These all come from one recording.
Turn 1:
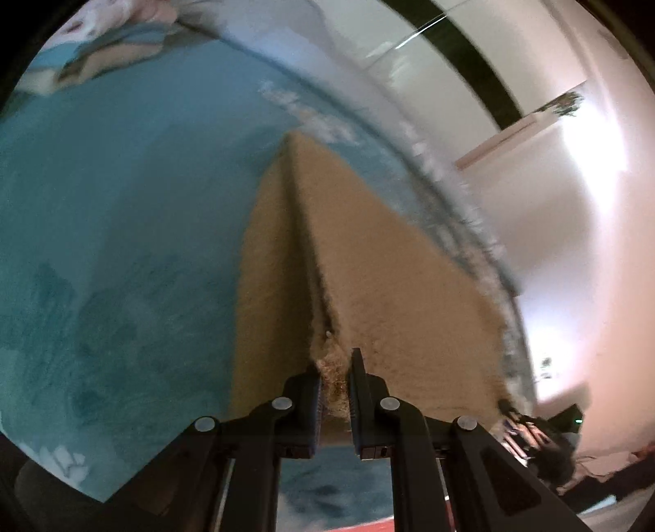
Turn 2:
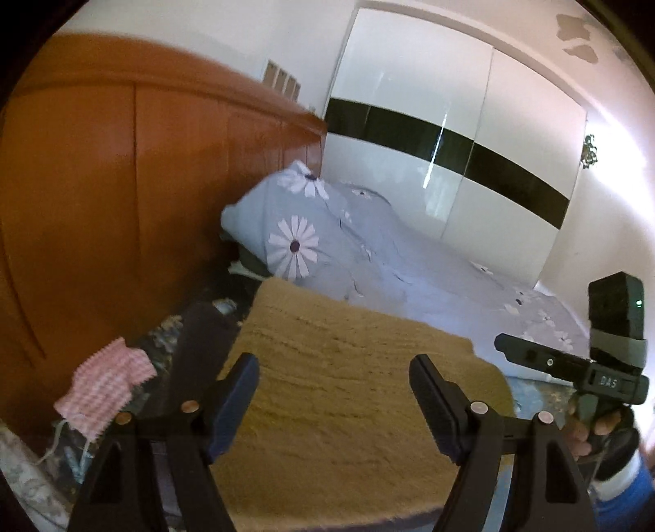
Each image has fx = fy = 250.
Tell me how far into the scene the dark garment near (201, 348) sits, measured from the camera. About 208 mm.
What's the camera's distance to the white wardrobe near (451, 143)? Estimated at 1389 mm.
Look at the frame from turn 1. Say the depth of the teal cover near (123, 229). Maybe 108 mm.
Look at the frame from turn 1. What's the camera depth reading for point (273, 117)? Its depth is about 276 mm.
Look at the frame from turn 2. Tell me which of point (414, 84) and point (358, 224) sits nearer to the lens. The nearer one is point (358, 224).
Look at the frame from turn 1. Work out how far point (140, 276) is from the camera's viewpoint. Close to 108 mm.
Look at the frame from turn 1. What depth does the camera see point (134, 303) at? Approximately 101 mm.
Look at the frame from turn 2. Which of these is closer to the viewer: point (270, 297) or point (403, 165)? Point (270, 297), by the look of it.
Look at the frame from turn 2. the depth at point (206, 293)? Looks like 612 mm.
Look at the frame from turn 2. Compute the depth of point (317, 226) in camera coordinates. I'd say 632 mm.
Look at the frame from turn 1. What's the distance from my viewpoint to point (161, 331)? About 106 mm.
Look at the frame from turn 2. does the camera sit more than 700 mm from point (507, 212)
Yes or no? Yes
